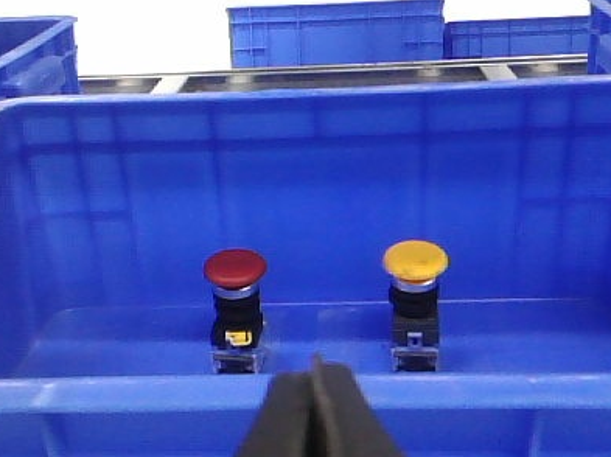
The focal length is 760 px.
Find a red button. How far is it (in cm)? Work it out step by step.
Position in the image: (237, 266)
Edge pixels: (204, 268), (265, 268)
Apparent size = 265 − 204 = 61 px
True size ≈ 3.7 cm
Distance from the camera = focal length × true size / apparent size = 760 × 3.7 / 61 = 46.1 cm
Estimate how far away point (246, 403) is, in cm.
21.5
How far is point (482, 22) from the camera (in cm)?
182.2
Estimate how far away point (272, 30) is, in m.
1.533
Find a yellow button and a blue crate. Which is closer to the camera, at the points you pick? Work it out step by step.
Yellow button: at (414, 261), depth ≈ 45.5 cm
Blue crate: at (361, 31), depth ≈ 151.8 cm
Compare the depths: 45.5 < 151.8
Closer: yellow button
